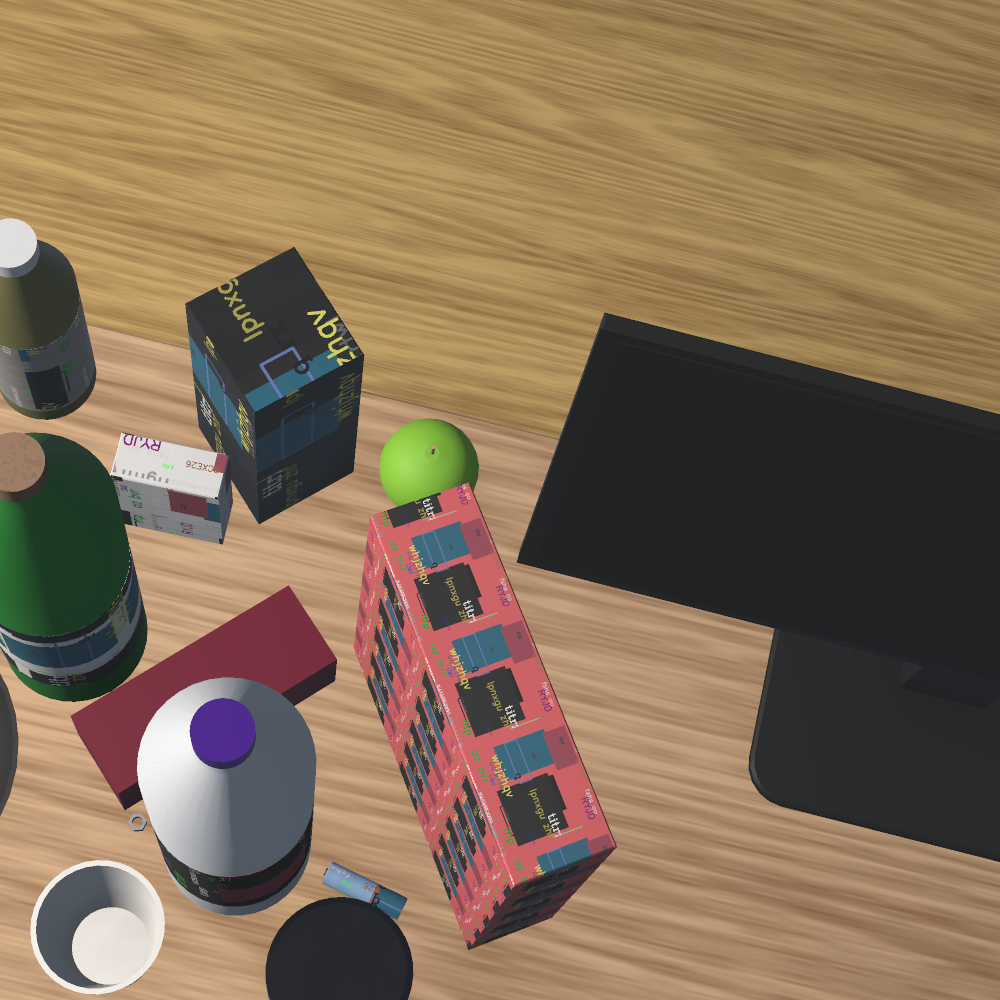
1. Can you see whether the box at (474,719) or the cup at (97,927) is farther from the camera? Tell me briefly.
Looks like the cup.
2. Can you see whether the spot at pixel (224,811) or the block at (229,650) is farther from the camera? Tell me briefly.
Looks like the block at (229,650).
3. Can you see whether the spot at pixel (377,918) or the spot at pixel (323,249) is farther from the camera? Tell me briefly.
Looks like the spot at pixel (323,249).
4. Can you see whether the spot at pixel (819,730) or the spot at pixel (52,619) is farther from the camera? Tell me briefly.
Looks like the spot at pixel (819,730).
5. Does the spot at pixel (599,687) fall at a range of less than 2 m from the camera? (Y/N)
Y.
6. From this vantage point, how far off is the spot at pixel (428,798)? Tell me briefly.
That's 1.19 m.
7. The spot at pixel (52,619) is how far from the block at (229,650)? Tell me briefly.
0.16 m or so.
